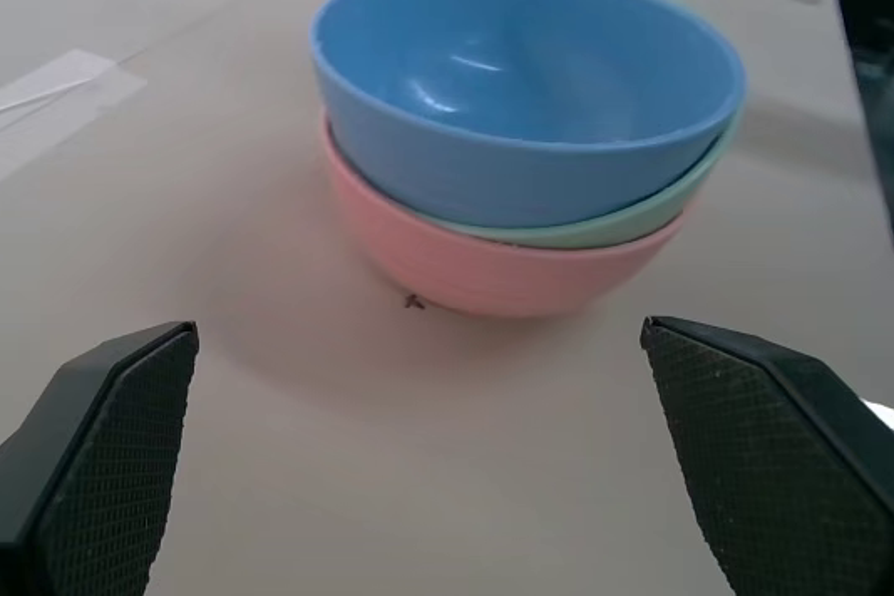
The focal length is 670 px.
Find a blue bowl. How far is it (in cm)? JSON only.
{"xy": [498, 96], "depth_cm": 27.5}
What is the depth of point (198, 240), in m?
0.267
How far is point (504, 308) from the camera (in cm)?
20.6
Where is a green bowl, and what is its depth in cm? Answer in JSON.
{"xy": [642, 218], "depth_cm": 18.5}
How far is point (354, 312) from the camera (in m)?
0.243
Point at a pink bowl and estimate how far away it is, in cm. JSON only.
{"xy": [467, 273], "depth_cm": 19.7}
